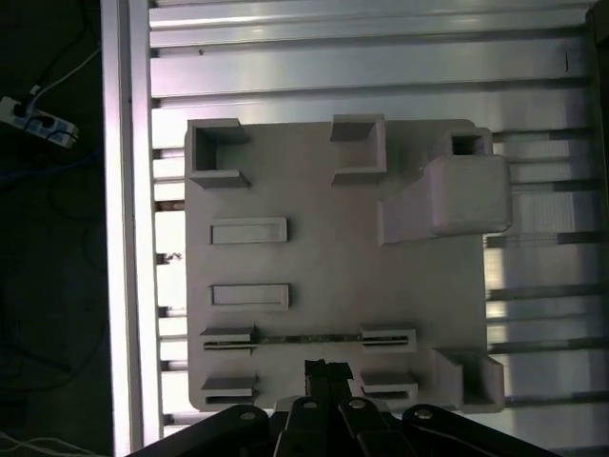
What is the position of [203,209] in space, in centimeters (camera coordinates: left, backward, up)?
(7.3, -27.6, 1.8)

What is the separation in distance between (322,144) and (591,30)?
0.706 ft

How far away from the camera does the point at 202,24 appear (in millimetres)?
291

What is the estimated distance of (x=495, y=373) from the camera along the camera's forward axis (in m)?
0.235

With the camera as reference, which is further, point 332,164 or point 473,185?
point 332,164

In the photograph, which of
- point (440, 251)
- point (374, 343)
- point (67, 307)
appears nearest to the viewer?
point (374, 343)

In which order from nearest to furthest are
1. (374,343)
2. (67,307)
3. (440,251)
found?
(374,343), (440,251), (67,307)

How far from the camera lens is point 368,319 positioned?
27.2cm

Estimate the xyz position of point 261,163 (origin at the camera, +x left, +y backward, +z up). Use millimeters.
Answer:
(31, -277, 52)

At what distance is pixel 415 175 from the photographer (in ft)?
0.908

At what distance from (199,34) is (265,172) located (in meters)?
0.123

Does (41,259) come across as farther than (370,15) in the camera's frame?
Yes

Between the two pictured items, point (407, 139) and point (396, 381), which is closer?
point (396, 381)

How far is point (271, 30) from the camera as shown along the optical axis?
0.290m

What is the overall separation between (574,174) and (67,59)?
135.1 centimetres

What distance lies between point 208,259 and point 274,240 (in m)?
0.051

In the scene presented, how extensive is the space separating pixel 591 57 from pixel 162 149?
329 millimetres

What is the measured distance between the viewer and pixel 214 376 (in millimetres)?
270

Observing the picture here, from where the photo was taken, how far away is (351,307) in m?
0.273

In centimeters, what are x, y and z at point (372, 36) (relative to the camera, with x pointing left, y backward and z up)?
(-5.4, -28.9, 15.3)

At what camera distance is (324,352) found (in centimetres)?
27.0

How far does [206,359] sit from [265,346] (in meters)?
0.045

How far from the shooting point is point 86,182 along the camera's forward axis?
1.119 m
